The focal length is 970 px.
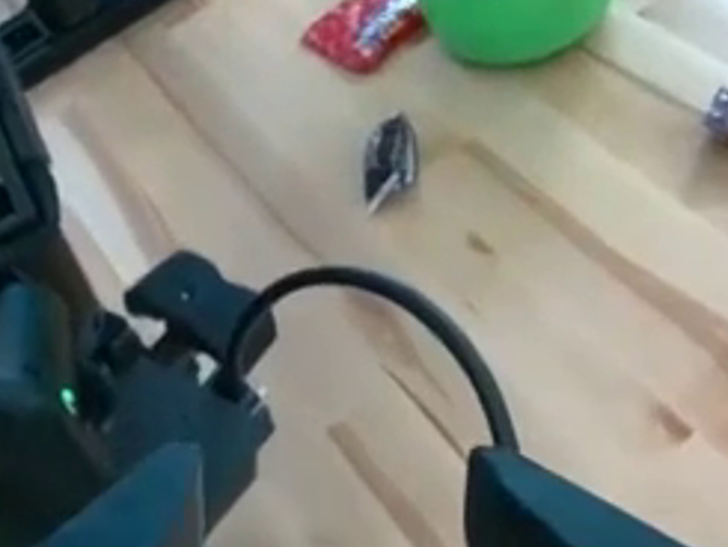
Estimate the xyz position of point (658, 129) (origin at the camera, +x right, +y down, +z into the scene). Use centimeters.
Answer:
(16.0, -7.8, 55.7)

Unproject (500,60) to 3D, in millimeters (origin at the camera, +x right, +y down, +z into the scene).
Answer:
(81, -128, 606)

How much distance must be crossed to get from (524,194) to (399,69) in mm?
144

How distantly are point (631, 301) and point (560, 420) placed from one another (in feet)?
0.244

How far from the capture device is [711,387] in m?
0.452

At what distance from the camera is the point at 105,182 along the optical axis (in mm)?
645

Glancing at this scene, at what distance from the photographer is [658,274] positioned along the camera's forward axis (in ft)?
1.631

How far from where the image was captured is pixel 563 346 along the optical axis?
0.484 meters

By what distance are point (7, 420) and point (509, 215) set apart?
1.159 feet

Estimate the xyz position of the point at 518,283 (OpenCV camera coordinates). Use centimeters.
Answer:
(7.9, 0.6, 51.3)

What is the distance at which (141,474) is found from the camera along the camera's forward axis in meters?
0.094

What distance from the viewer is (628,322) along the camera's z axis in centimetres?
48.4

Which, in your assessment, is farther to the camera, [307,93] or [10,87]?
[307,93]

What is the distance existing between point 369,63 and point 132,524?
588mm

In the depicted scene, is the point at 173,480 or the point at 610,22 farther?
the point at 610,22

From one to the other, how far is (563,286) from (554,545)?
0.430 metres

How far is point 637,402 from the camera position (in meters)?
0.456

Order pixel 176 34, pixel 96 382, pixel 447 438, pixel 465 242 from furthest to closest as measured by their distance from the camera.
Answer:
pixel 176 34 > pixel 465 242 > pixel 447 438 > pixel 96 382

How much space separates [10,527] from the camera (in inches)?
10.35

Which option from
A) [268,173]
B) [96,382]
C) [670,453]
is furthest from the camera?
[268,173]

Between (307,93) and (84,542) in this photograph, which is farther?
(307,93)

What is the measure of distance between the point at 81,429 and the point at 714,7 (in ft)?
1.606

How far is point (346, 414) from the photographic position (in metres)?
0.488
